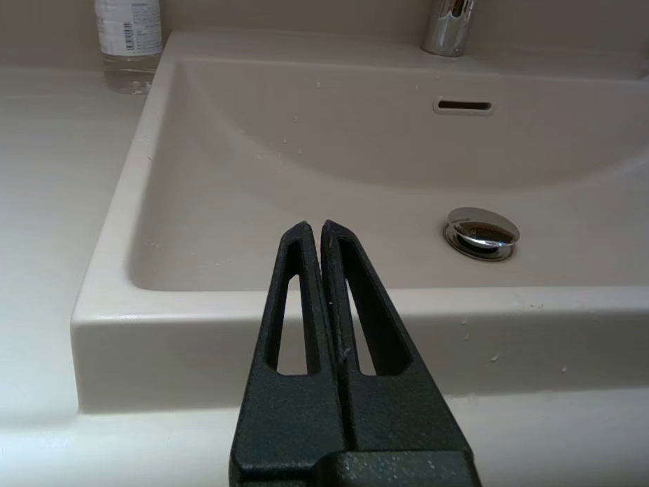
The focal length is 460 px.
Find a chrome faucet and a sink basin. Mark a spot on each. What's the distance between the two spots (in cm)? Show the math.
Chrome faucet: at (435, 43), depth ≈ 51.5 cm
Sink basin: at (314, 130), depth ≈ 47.8 cm
Difference in the image plane ≈ 17.9 cm
Depth difference = 51.5 − 47.8 = 3.7 cm
Distance = √(difference in the image plane² + depth difference²) = √(17.9² + 3.7²) = 18.3 cm
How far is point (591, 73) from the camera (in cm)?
50.4
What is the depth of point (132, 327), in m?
0.174
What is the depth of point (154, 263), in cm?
22.5
